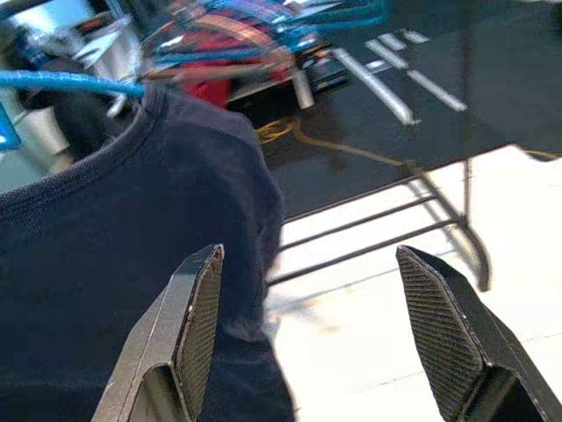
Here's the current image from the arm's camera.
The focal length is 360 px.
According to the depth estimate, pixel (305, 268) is 102.3 cm from the camera.
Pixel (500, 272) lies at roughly 85.6 cm from the camera.
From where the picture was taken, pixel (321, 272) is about 99.8 cm away.
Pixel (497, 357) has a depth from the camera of 6.8 cm.
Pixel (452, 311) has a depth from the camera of 8.0 cm.
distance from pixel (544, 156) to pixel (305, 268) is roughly 81.5 cm
